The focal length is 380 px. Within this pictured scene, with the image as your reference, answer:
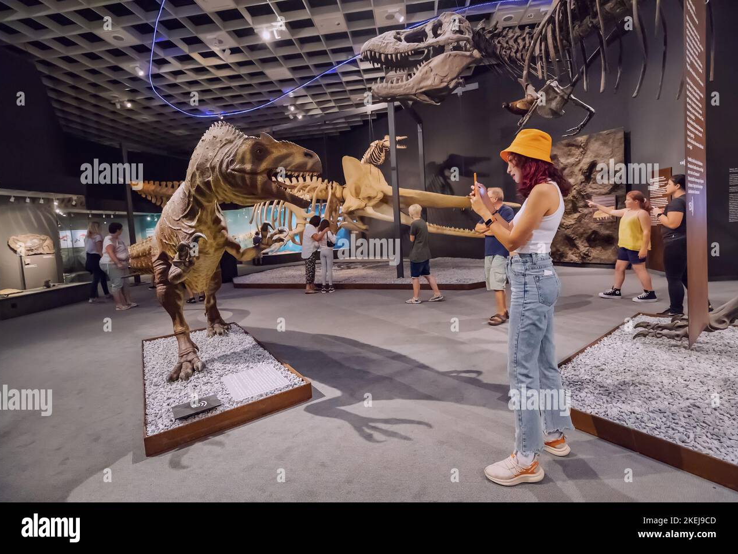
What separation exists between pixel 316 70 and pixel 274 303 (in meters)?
6.01

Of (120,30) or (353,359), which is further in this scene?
(120,30)

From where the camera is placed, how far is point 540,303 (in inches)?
74.3

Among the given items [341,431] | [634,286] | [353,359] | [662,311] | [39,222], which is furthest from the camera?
[39,222]

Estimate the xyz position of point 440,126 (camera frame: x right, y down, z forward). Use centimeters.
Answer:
(221, -463, 1175)

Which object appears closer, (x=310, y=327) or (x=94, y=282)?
(x=310, y=327)

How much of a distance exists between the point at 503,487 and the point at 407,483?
492 mm

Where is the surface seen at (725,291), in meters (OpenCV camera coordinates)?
(5.45, 0.22, 5.85)

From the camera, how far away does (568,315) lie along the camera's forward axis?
508 cm

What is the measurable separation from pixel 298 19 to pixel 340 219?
18.0 feet

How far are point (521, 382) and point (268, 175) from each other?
239 centimetres

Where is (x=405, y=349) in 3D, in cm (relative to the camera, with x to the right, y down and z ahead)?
(40, 80, 419)

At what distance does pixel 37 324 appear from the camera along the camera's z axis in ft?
21.9

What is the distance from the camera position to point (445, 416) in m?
2.73

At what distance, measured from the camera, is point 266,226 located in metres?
3.88

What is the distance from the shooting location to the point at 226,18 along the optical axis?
7.17 metres

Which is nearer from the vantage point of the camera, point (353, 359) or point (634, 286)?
point (353, 359)

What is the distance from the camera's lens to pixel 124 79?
8801 millimetres

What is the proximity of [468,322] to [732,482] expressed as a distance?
10.8 feet

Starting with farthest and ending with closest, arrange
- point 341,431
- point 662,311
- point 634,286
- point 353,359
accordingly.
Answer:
point 634,286 > point 662,311 > point 353,359 > point 341,431

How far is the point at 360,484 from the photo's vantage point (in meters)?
2.04

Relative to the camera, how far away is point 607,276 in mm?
7965

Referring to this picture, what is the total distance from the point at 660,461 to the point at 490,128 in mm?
10023
